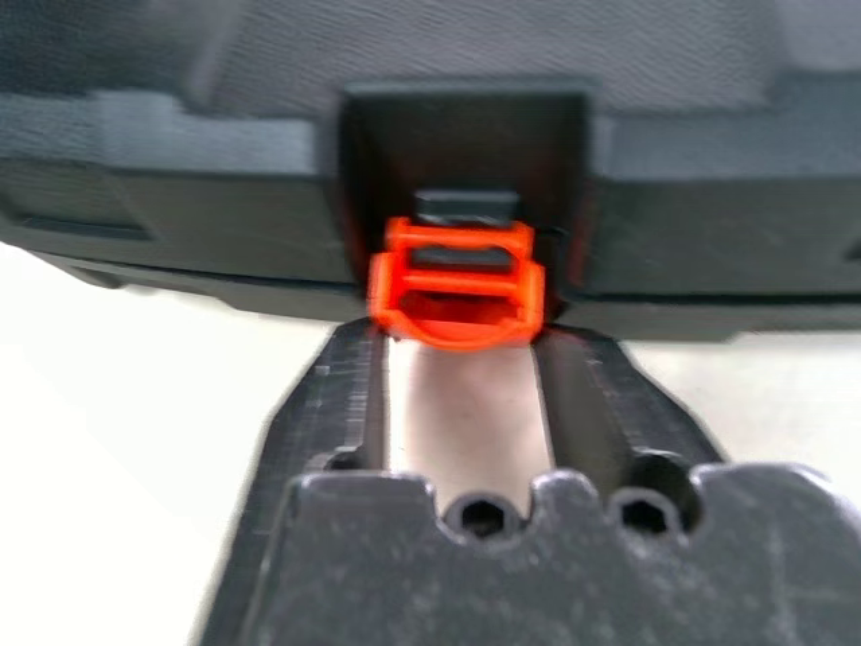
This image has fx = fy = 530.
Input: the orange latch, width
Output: About 2.9 centimetres.
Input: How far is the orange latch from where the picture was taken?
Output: Somewhere near 9.5 centimetres.
